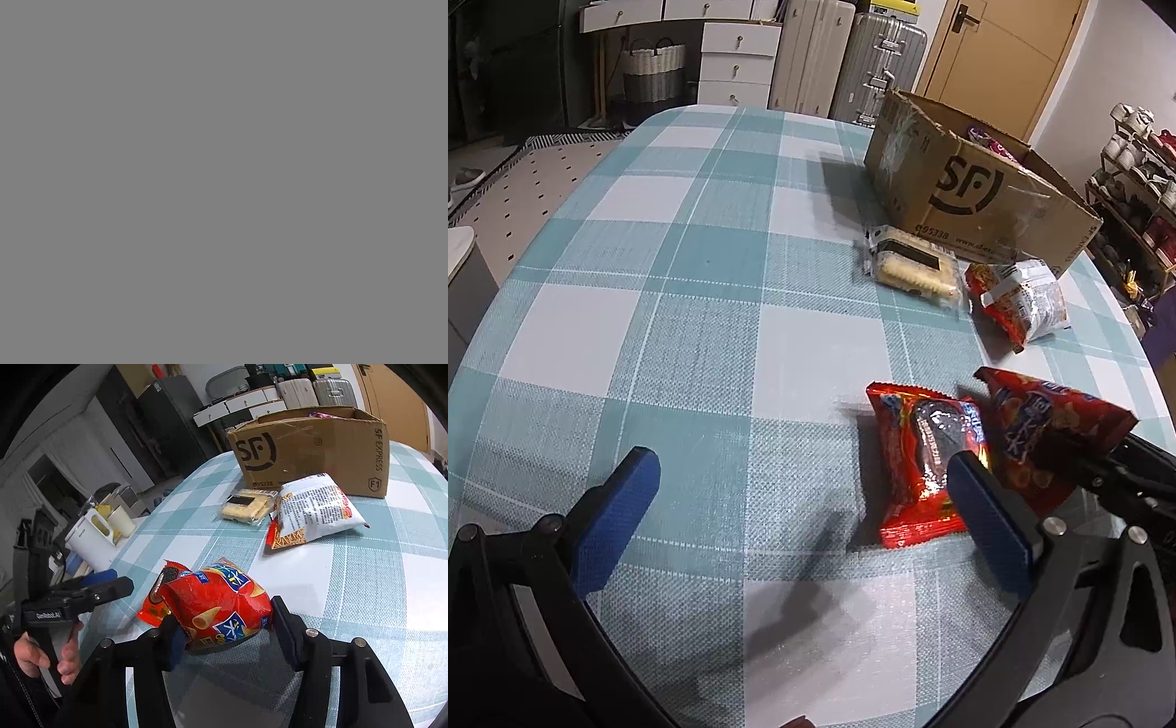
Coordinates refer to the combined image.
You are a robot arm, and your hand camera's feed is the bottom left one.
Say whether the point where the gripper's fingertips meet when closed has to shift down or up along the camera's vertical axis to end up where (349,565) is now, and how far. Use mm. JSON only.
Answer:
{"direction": "up", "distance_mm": 30}

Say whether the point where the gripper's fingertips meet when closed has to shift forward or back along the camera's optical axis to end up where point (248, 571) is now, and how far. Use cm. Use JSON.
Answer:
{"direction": "forward", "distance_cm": 5.3}

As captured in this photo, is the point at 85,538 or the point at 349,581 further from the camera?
the point at 85,538

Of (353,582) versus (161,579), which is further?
(161,579)

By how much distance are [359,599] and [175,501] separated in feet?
1.482

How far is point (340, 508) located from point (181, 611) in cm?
16.0

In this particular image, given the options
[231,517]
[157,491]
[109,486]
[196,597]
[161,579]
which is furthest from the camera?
[157,491]

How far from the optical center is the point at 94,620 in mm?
252

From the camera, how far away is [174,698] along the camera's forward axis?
0.117 metres

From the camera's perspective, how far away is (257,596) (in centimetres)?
10.5

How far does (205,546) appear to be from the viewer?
24.3 centimetres

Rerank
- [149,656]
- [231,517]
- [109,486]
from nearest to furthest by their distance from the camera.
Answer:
[149,656] → [231,517] → [109,486]

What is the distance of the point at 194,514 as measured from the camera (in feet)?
1.072

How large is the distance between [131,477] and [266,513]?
11.893 ft

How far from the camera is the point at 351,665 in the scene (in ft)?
0.166

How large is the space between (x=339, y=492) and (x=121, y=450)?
3.560 meters

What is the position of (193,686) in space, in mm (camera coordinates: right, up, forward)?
(-35, -117, 121)

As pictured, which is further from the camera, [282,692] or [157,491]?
[157,491]

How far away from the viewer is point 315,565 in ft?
0.502

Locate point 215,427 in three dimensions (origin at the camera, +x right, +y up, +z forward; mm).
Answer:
(-215, 1691, 1748)

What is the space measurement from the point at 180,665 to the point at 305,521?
0.187 m

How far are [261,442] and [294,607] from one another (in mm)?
204

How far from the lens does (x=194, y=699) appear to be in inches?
4.43

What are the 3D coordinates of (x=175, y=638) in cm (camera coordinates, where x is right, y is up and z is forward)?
(-2.8, -4.0, 7.6)

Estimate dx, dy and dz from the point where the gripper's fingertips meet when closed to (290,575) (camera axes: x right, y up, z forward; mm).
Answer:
(56, 20, 30)

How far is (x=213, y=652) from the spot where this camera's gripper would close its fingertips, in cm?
5.2

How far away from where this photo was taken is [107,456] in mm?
2183
